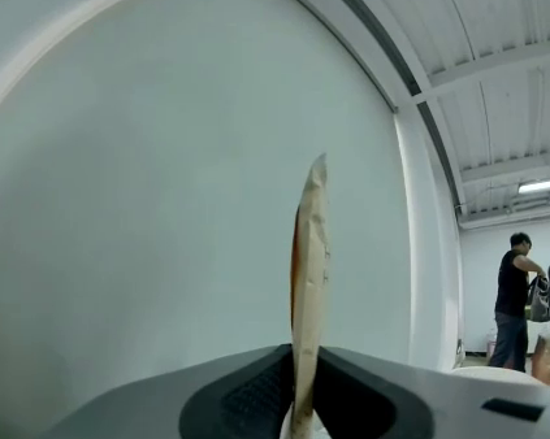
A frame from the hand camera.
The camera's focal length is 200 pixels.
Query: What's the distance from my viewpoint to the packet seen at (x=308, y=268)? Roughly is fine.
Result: Around 0.09 m.
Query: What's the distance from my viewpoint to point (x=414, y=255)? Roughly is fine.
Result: Around 0.96 m.
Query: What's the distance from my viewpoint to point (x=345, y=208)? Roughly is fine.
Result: Around 0.58 m.
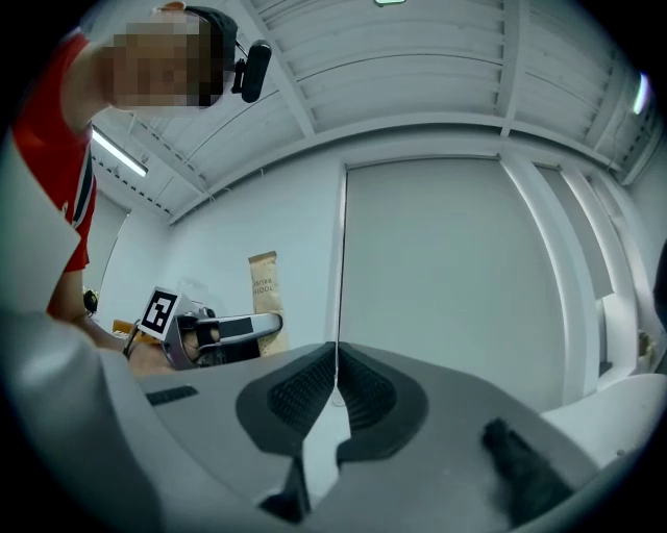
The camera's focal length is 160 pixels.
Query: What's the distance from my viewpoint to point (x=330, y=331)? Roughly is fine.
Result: Around 0.81 m.
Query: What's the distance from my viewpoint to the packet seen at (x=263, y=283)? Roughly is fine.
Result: Around 0.21 m.
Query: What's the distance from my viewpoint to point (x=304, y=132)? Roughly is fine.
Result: Around 1.14 m.
